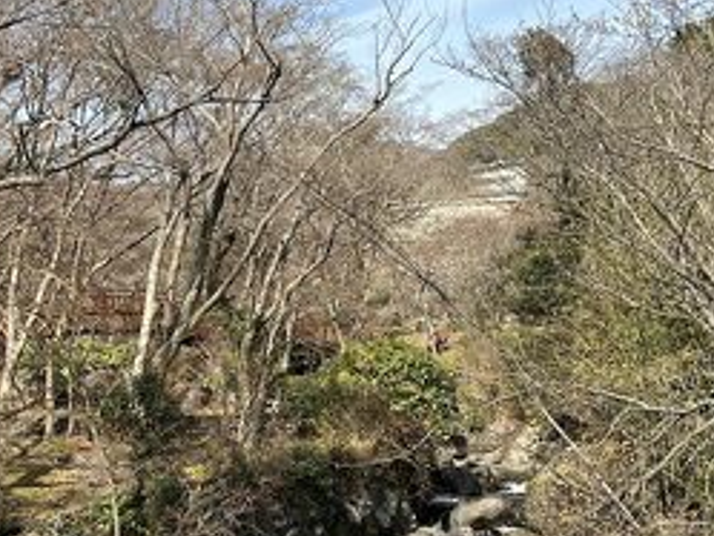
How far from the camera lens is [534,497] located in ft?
46.4

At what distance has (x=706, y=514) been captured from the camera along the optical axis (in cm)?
997

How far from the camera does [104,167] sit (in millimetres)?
18443

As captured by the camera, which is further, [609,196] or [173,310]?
[173,310]

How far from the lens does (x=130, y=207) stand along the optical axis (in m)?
22.6

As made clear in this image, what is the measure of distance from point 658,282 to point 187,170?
319 inches

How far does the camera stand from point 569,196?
1676 cm

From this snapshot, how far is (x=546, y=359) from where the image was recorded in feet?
56.3

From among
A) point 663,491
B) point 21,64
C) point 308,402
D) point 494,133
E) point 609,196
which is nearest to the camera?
point 663,491

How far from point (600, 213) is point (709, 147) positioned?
11.9 feet

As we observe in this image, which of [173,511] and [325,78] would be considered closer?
[173,511]

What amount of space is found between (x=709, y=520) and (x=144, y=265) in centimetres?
1754

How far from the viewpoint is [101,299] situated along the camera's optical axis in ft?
87.2

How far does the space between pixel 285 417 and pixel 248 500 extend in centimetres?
376

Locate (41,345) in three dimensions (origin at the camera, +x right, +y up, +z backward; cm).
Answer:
(-580, -142, -2005)

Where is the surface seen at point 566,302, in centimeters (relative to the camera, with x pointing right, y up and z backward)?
(334, -58, -1848)

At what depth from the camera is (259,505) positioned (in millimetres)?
16502

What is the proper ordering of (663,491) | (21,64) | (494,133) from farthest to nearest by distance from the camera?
(494,133)
(21,64)
(663,491)

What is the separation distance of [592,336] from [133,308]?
15.1 meters

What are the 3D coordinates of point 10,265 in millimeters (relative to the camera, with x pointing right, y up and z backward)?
(-6072, 49, -19135)

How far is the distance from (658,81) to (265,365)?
29.8ft

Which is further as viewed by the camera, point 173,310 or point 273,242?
point 273,242

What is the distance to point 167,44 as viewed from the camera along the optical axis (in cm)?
1865
